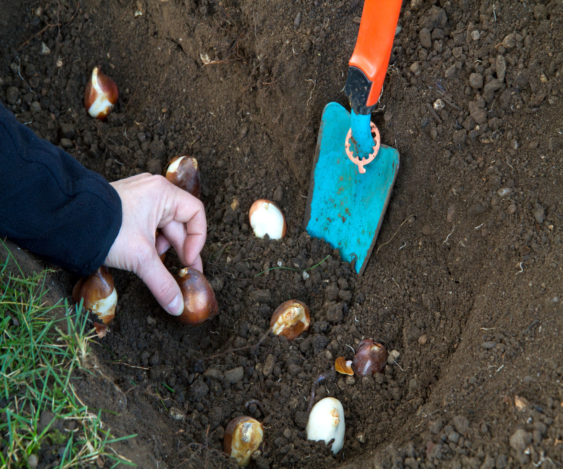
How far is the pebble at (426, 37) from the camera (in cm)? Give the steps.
Edge pixels: (424, 27), (427, 48)
Physical size ~ 2.0 cm
Size in the image = sqrt((427 - 424)**2 + (48 - 27)**2) = 21 px
Focal length ~ 780 px
Distance from the camera = focal length * physical size / size in the image = 780 * 2.0 / 21 = 74.3 cm
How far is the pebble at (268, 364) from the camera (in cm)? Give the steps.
Edge pixels: (272, 354), (265, 376)
Physical size ~ 2.1 cm
Size in the image = sqrt((272 - 265)**2 + (376 - 354)**2) = 23 px
Distance from the camera = focal length * physical size / size in the image = 780 * 2.1 / 23 = 71.2 cm
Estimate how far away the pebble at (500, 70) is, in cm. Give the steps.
Edge pixels: (500, 55), (500, 82)
Physical size ~ 2.5 cm
Size in the image = 82 - 55 = 27 px
Distance from the camera = focal length * physical size / size in the image = 780 * 2.5 / 27 = 72.2 cm
